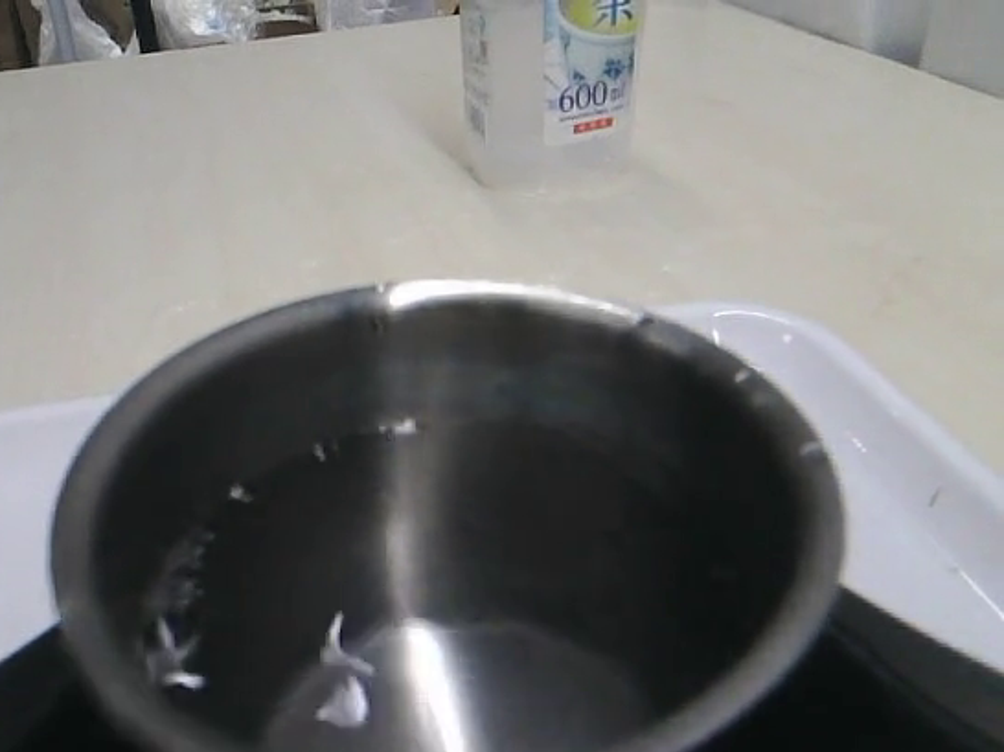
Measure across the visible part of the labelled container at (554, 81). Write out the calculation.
Actual size ≈ 6.7 cm
Opposite edges: (464, 92), (633, 92)
Size in pixels = 633 - 464 = 169 px
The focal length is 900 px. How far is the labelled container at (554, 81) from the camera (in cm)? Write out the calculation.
Distance from the camera = focal length * actual size / size in pixels = 900 * 6.7 / 169 = 35.7 cm
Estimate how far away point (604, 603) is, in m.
0.130
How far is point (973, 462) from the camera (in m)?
0.205
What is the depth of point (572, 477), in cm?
12.8
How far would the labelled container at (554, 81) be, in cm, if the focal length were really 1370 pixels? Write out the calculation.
Distance from the camera = focal length * actual size / size in pixels = 1370 * 6.7 / 169 = 54.3 cm
